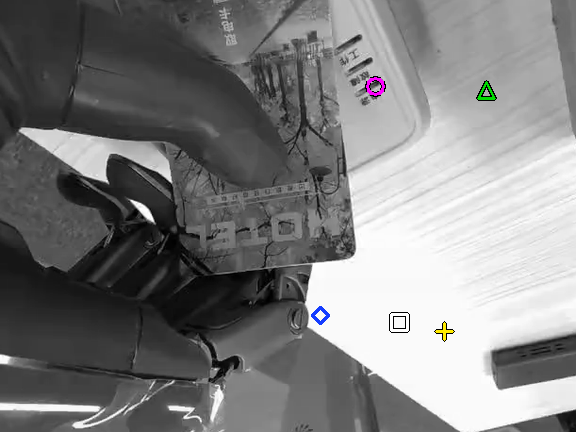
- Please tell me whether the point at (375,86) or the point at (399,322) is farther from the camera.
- The point at (399,322).
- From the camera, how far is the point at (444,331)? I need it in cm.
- 35.4 centimeters.
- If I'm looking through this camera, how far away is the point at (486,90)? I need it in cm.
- 19.2 centimeters.
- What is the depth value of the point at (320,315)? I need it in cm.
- 31.9 centimeters.
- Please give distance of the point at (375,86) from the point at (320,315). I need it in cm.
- 20.1 centimeters.
